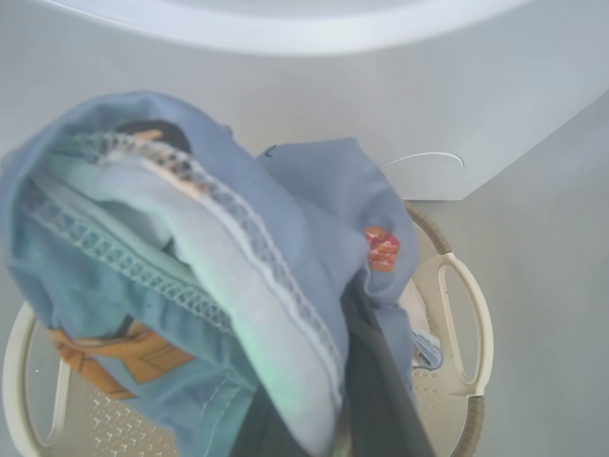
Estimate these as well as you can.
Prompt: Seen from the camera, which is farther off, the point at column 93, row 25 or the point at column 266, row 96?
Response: the point at column 266, row 96

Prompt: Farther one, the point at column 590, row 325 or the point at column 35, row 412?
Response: the point at column 590, row 325

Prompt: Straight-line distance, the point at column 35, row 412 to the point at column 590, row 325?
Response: around 61.0 centimetres

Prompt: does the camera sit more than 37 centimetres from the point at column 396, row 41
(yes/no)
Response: no

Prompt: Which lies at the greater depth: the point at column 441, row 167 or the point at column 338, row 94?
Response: the point at column 441, row 167

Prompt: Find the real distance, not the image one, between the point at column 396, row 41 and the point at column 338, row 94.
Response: around 5.4 centimetres

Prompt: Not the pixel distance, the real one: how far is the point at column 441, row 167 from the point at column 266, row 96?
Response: around 21.6 centimetres

